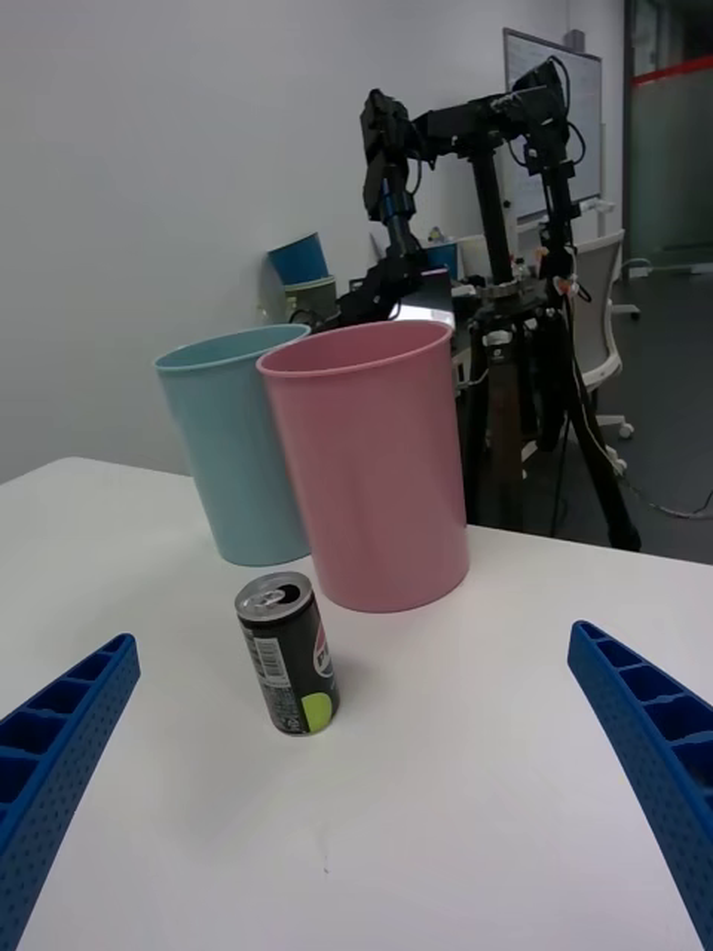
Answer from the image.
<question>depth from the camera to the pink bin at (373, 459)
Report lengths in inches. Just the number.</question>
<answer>17.6</answer>
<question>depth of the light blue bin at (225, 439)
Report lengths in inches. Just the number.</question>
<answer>21.9</answer>
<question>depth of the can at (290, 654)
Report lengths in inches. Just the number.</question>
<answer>14.8</answer>
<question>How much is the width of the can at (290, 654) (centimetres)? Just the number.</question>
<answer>5.1</answer>
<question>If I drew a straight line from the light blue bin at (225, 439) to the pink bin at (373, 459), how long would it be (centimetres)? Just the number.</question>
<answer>17.6</answer>
